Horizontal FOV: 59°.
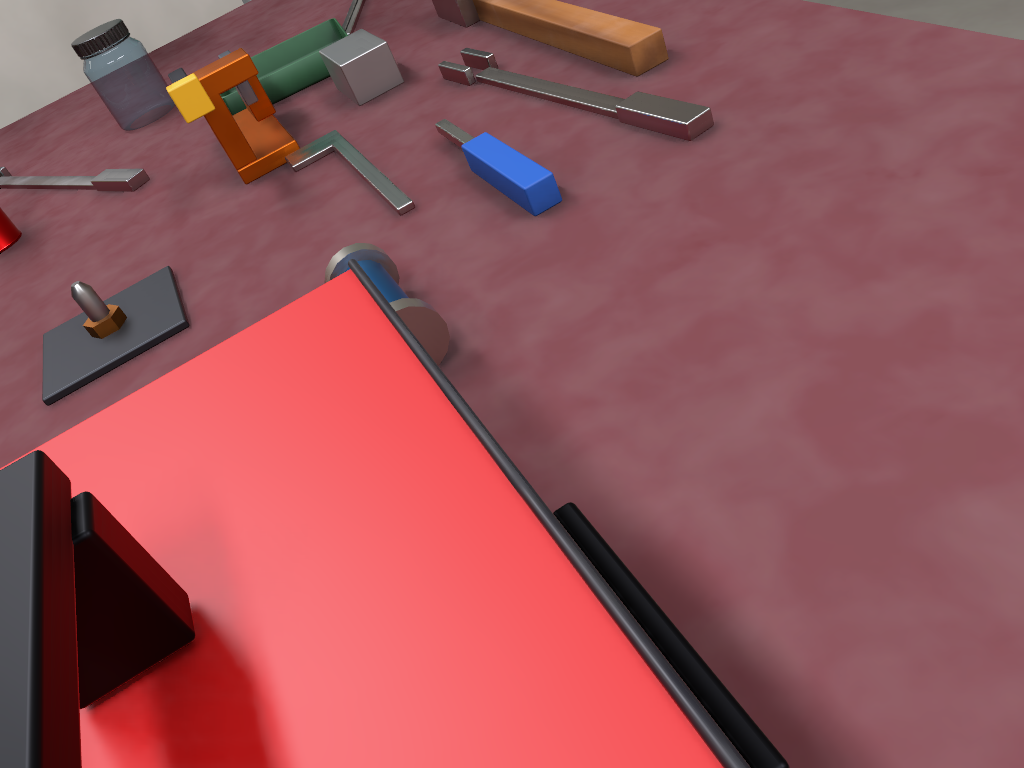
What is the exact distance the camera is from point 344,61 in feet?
3.26

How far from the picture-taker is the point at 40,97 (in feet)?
11.66

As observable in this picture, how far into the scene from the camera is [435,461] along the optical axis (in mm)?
271

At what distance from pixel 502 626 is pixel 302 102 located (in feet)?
3.32

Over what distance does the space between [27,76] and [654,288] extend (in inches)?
146.68

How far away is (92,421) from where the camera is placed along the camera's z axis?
365mm

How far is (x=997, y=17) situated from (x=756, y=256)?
7.540 ft

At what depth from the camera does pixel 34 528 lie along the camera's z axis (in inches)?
8.07

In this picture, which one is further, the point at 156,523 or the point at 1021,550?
the point at 1021,550

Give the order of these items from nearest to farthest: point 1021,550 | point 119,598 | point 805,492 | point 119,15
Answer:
point 119,598, point 1021,550, point 805,492, point 119,15

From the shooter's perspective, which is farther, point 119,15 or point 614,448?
point 119,15

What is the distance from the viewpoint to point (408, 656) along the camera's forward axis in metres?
0.22

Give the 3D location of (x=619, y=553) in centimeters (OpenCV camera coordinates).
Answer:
(5.0, 7.8, 41.4)

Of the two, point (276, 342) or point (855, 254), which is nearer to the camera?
point (276, 342)

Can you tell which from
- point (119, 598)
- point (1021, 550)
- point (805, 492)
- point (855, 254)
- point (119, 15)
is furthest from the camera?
point (119, 15)

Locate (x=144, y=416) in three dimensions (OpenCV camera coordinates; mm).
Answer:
(-145, 13, 353)

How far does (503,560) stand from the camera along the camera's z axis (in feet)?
0.76

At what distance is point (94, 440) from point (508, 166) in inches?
16.92

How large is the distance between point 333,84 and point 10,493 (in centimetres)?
98.8

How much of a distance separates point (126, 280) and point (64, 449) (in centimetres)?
57.0

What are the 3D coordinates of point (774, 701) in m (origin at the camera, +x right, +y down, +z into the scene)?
(0.098, 0.119, 0.336)

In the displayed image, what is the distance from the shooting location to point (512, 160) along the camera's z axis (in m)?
0.71

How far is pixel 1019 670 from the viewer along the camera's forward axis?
314 millimetres
